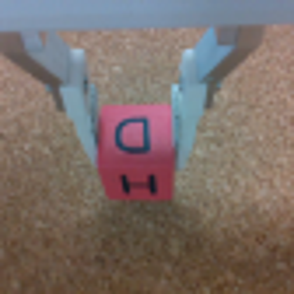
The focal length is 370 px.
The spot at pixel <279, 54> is 0.0 centimetres above the tabletop.
